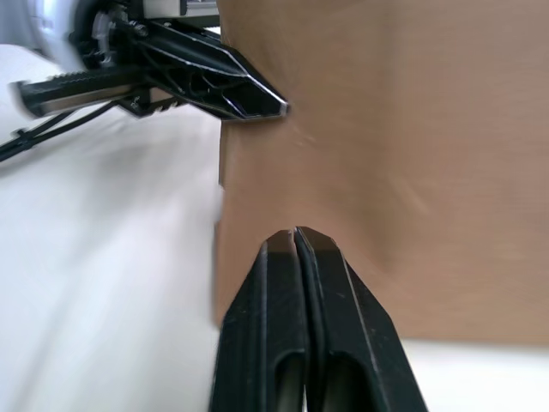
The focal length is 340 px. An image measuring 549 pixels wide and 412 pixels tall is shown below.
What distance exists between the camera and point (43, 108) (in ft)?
0.462

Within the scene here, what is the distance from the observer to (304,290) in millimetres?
66

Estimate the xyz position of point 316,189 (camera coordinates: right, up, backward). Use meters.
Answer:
(0.018, 0.006, -0.129)

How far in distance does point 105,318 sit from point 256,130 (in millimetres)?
123

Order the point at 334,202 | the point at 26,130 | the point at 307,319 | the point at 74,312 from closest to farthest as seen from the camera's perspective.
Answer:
the point at 307,319, the point at 334,202, the point at 74,312, the point at 26,130

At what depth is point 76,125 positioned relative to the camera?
0.945 feet

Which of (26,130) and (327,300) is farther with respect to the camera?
(26,130)

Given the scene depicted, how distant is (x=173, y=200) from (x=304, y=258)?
6.83 inches

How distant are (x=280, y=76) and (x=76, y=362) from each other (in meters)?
0.158

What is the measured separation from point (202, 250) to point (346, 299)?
0.144 meters

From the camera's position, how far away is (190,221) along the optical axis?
214mm

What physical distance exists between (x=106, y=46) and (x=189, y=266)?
11.9 centimetres

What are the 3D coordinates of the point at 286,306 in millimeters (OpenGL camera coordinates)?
(3, -18, -61)

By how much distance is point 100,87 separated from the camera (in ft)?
0.496

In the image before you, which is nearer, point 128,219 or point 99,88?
point 99,88

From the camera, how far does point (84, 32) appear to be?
159 mm

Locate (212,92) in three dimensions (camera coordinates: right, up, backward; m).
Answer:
(-0.024, 0.048, -0.142)

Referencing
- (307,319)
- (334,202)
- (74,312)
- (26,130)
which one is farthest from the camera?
(26,130)

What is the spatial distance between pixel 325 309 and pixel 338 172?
0.073m

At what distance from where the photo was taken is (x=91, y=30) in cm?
15.9

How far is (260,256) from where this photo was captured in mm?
73

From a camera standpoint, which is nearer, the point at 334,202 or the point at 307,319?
the point at 307,319

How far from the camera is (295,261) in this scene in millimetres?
72
